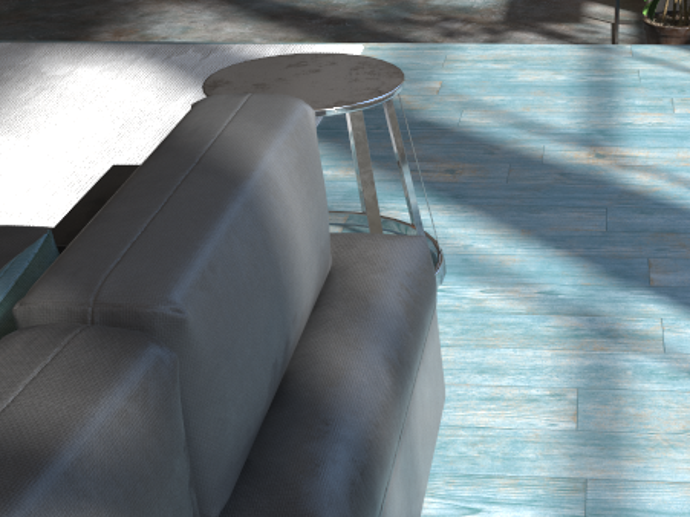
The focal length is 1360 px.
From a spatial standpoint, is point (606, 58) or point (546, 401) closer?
point (546, 401)

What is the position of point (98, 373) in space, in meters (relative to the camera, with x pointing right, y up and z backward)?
(-0.25, -0.12, -1.42)

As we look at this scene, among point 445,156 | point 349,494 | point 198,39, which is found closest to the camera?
point 349,494

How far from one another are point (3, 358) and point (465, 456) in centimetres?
120

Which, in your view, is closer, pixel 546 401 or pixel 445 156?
pixel 546 401

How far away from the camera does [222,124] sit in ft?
6.91

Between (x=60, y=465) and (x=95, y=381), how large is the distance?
14cm

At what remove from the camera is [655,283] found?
3.09 metres

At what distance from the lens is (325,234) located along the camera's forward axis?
2185 millimetres

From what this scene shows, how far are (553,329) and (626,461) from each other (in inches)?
21.0

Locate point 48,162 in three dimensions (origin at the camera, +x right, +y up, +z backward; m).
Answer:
(-0.86, 0.28, -4.03)

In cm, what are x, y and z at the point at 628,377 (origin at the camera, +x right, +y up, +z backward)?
(57, -24, -270)

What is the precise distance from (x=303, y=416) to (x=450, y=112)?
254 cm

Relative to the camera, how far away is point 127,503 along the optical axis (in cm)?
135

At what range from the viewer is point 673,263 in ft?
10.4

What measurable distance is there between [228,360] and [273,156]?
0.44m

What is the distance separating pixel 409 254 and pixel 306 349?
0.40 m

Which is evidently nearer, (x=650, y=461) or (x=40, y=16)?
(x=650, y=461)

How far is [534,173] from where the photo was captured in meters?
3.78

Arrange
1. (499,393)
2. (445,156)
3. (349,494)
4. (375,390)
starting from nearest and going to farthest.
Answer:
(349,494) → (375,390) → (499,393) → (445,156)

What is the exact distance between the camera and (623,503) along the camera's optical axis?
2306mm

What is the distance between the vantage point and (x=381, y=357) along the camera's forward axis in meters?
2.09

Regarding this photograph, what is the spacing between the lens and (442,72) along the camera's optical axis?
472 cm
